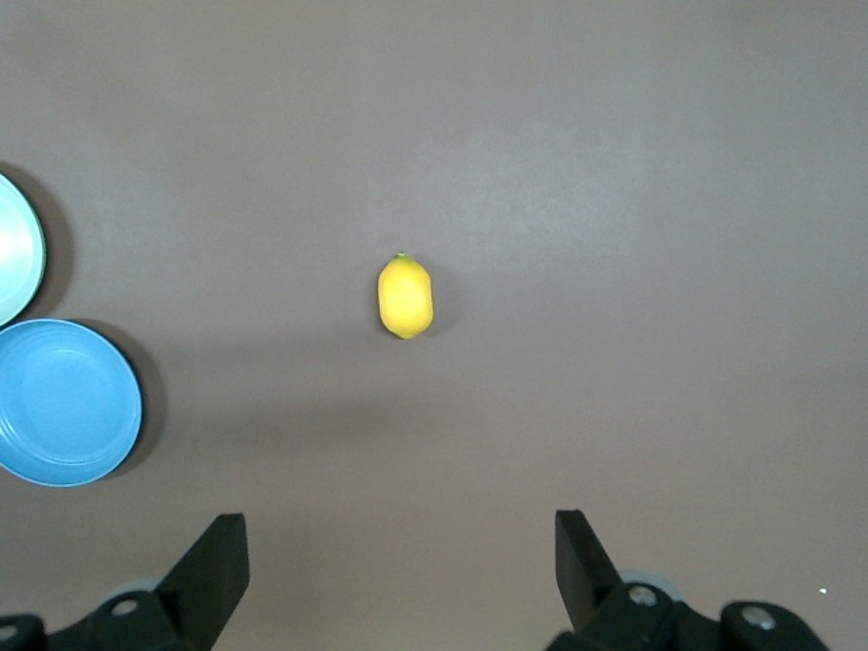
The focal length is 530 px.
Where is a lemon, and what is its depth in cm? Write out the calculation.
Pixel: (404, 281)
Opposite edges: (402, 252), (408, 338)
Span in the image = √((408 - 402)² + (338 - 252)²) = 86 px
Physical span ≈ 9.2 cm
Depth = focal length × physical span / span in the image = 530 × 9.2 / 86 = 56.7 cm
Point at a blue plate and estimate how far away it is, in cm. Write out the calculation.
Pixel: (71, 396)
Opposite edges: (71, 322), (71, 486)
Span in the image = 486 - 322 = 164 px
Physical span ≈ 19.5 cm
Depth = focal length × physical span / span in the image = 530 × 19.5 / 164 = 63.0 cm
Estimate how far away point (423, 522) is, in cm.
63.5
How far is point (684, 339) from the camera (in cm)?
60.4
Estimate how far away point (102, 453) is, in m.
0.615
